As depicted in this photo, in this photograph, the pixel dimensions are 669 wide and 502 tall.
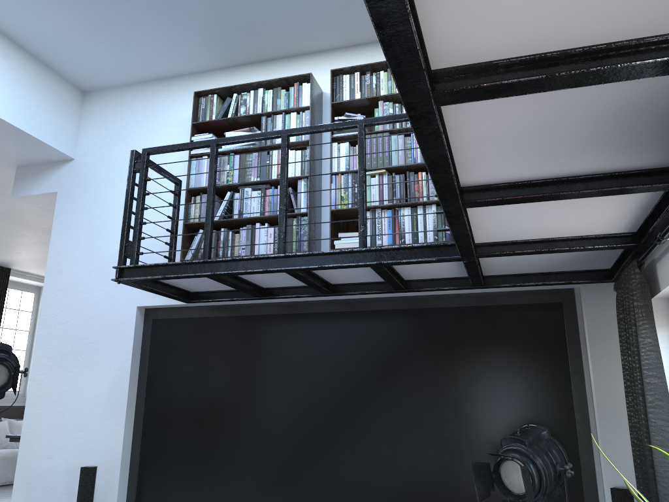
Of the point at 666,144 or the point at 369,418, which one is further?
the point at 369,418

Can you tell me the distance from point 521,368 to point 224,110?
3.00 meters

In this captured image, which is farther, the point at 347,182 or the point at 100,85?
the point at 100,85

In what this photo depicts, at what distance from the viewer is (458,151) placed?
6.52 ft

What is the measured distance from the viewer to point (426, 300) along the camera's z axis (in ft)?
13.7

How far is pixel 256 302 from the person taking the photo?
4.53 meters

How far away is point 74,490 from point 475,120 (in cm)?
430

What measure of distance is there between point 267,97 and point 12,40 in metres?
2.18

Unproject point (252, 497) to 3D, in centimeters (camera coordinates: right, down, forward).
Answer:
(-59, 193, 416)

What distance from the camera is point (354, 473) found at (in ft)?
13.1

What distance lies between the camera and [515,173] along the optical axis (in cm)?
218

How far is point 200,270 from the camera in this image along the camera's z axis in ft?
11.8

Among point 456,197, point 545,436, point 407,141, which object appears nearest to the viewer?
point 456,197

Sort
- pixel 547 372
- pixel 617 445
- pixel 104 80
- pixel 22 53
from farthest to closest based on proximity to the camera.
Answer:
pixel 104 80
pixel 22 53
pixel 547 372
pixel 617 445

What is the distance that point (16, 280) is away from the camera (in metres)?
10.3

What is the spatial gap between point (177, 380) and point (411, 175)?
7.99 ft

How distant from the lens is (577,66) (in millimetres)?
1423

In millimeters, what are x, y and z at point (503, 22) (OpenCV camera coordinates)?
(384, -466, 1315)

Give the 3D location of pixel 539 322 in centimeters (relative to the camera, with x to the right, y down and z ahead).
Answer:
(139, 64, 393)

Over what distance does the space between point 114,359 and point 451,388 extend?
2.67 m

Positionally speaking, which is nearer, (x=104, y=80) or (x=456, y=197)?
(x=456, y=197)

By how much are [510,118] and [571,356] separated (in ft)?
8.46

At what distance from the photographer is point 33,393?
4.79 m
